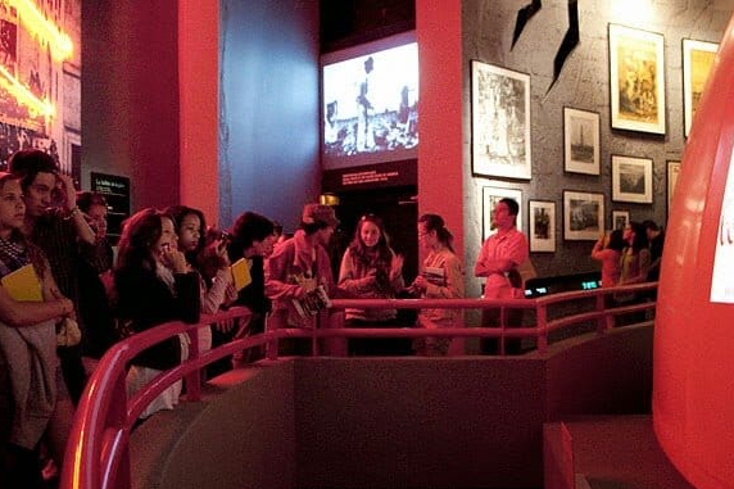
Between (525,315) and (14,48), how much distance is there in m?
5.37

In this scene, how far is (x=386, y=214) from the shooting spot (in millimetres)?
9688

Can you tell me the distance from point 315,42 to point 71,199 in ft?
23.9

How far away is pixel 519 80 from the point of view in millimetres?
8363

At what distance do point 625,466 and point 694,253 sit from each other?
42.6 inches

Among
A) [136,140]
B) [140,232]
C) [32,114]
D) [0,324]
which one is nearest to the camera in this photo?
[0,324]

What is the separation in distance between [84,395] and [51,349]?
147cm

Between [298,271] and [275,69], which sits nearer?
[298,271]

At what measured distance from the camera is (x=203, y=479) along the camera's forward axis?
3.07 meters

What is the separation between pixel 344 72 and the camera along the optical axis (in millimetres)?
10066

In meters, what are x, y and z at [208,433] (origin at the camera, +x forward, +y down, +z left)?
(3.19, 0.79, 0.66)

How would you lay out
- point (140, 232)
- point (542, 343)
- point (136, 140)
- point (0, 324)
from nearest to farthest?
point (0, 324)
point (140, 232)
point (542, 343)
point (136, 140)

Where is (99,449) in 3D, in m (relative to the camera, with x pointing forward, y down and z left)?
(1.46, 0.39, 0.50)

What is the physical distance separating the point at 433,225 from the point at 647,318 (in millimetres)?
4243

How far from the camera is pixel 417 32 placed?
27.1ft

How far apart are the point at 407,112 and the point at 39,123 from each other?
404 centimetres

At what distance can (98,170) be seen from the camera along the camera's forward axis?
27.8 feet

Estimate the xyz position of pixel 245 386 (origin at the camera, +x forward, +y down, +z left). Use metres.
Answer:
(3.96, 0.75, 0.63)

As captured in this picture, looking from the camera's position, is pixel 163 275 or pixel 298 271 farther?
pixel 298 271

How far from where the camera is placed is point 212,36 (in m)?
8.82

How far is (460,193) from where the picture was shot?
307 inches

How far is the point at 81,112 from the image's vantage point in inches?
325

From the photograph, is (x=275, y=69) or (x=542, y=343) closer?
(x=542, y=343)
